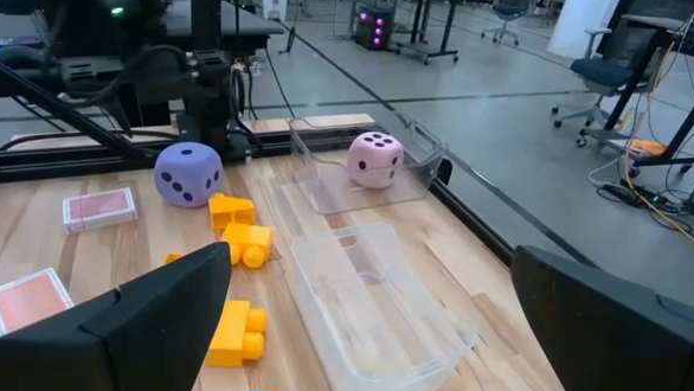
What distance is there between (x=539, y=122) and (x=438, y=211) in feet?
11.691

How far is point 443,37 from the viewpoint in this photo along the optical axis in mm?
5660

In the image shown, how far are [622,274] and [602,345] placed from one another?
94.75 inches

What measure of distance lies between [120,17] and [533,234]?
7.474ft

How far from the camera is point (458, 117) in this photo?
3601mm

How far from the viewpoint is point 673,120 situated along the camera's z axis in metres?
3.350

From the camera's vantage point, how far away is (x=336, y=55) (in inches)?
195.36

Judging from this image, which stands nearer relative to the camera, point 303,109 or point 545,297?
point 545,297

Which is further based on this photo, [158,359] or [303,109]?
[303,109]

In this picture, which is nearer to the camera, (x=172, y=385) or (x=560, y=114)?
(x=172, y=385)

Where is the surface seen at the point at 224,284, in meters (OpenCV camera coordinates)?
(-0.033, 0.024, 0.102)

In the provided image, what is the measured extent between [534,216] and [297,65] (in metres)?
3.110

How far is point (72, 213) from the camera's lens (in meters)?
0.541

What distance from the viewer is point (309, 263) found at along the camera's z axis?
54.4 centimetres

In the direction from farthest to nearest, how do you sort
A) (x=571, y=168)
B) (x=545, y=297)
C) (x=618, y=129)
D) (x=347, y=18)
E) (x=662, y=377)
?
1. (x=347, y=18)
2. (x=618, y=129)
3. (x=571, y=168)
4. (x=545, y=297)
5. (x=662, y=377)

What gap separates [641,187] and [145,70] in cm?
330.9

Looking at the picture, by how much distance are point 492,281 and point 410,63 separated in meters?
4.854

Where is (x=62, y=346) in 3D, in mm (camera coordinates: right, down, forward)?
(-38, 20, 50)

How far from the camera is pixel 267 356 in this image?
0.417 m

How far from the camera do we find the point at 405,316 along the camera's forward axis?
48.7cm

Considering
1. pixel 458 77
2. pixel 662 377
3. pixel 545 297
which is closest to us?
pixel 662 377

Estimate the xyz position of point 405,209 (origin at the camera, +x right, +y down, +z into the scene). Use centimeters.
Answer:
(10.3, 2.4, 68.9)

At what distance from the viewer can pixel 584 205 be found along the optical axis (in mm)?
2549
